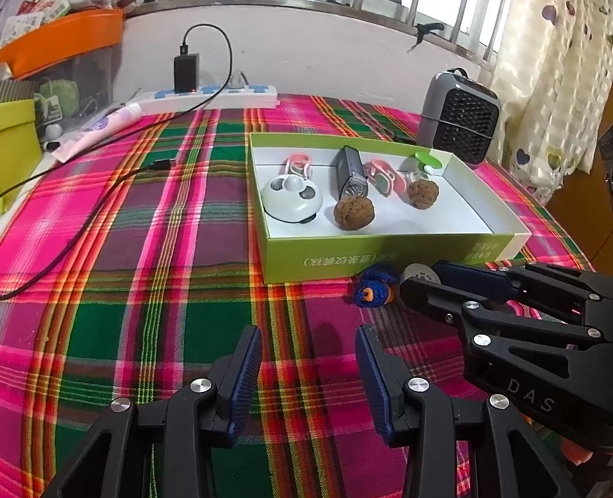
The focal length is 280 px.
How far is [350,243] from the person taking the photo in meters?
0.15

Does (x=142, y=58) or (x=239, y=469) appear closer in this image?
(x=239, y=469)

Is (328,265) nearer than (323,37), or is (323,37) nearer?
(328,265)

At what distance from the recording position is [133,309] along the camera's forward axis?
134 mm

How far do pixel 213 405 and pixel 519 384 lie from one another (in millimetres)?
100

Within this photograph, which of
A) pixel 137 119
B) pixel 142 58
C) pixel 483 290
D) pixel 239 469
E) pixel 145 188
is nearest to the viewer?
pixel 239 469

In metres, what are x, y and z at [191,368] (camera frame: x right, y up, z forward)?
(-0.057, -0.058, 0.119)

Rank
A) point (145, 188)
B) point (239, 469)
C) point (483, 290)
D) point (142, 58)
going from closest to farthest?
1. point (239, 469)
2. point (483, 290)
3. point (145, 188)
4. point (142, 58)

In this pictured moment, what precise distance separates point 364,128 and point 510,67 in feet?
1.83

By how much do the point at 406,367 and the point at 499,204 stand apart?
9.32 inches

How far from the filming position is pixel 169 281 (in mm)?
152

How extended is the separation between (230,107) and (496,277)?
41.7cm

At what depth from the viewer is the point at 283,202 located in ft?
0.64

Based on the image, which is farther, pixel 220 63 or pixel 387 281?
pixel 220 63

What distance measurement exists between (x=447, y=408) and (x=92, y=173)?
337mm

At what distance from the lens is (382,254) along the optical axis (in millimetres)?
162

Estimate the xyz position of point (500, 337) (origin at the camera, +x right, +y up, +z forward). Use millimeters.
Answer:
(79, -35, 90)

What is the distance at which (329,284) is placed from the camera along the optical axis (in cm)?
16.7

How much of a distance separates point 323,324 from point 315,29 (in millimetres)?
597

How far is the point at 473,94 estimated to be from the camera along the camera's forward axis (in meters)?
0.27

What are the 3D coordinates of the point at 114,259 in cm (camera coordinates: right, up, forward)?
(-13.0, -0.6, 15.6)

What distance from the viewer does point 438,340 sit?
5.86 inches

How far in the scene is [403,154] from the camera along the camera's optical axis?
0.919 feet
